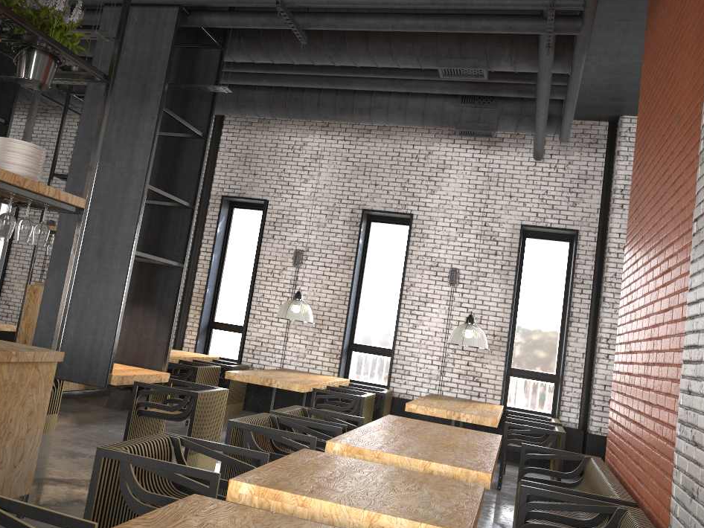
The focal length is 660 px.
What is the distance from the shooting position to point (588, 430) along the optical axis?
8.97 m

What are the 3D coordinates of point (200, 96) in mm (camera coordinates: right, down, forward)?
(-1645, -1823, 7099)

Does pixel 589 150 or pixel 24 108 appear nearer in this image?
pixel 589 150

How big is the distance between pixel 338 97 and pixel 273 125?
2337 millimetres

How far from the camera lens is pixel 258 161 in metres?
10.9

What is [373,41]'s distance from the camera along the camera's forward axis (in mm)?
6777

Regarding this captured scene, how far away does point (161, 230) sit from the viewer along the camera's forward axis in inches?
275

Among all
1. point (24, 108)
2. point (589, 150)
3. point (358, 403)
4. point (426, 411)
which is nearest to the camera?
point (426, 411)

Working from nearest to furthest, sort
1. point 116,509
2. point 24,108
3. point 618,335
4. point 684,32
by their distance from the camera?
point 116,509 < point 684,32 < point 618,335 < point 24,108

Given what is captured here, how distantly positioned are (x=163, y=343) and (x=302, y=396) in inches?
146

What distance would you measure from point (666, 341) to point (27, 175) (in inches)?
153

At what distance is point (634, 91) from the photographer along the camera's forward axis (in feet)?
27.5

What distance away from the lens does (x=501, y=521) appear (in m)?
5.88

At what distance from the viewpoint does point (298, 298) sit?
28.9ft

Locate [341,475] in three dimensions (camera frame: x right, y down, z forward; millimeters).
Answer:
(-48, 1010, 3183)

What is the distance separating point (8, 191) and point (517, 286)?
24.7 ft

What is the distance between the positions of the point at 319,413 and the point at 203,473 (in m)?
2.87

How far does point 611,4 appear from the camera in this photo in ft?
21.2

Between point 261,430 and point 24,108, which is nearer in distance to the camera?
point 261,430

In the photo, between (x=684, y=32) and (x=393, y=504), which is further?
(x=684, y=32)

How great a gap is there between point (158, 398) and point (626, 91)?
723 cm

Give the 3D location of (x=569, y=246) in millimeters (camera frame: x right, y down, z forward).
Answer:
(3198, -259, 9718)

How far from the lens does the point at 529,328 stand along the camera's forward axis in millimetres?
9747
